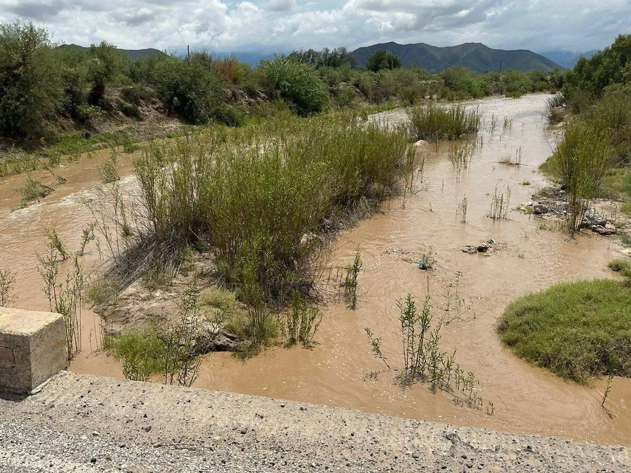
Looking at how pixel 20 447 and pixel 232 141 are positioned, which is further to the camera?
pixel 232 141

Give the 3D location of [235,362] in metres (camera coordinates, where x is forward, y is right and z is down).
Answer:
(5.12, -0.81, 1.25)

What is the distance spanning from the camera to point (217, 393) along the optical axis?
140 inches

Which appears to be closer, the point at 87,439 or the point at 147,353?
the point at 87,439

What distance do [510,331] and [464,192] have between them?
6.86m

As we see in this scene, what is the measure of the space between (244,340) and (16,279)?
360 centimetres

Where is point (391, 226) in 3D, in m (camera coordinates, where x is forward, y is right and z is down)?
(9.66, 1.39, -0.19)

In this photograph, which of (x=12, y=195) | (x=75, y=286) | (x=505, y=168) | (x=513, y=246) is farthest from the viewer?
(x=505, y=168)

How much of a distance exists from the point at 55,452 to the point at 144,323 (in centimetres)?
277

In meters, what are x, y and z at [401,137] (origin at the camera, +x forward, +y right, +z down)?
(12.25, 2.00, -2.31)

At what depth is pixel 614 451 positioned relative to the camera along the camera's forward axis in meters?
3.06

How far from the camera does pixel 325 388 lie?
4.78m

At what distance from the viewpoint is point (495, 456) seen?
299 centimetres

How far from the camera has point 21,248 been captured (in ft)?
26.4

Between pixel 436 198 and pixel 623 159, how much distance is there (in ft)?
17.3

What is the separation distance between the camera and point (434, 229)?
951 cm

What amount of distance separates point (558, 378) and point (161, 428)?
3.73 metres

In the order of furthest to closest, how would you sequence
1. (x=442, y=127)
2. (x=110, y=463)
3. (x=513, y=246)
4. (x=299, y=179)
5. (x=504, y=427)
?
(x=442, y=127), (x=513, y=246), (x=299, y=179), (x=504, y=427), (x=110, y=463)

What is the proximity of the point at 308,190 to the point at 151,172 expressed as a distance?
217cm

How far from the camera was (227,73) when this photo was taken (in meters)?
28.8

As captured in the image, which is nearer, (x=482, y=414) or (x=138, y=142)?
(x=482, y=414)

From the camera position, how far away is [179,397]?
11.3 ft

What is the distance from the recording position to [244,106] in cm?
2738
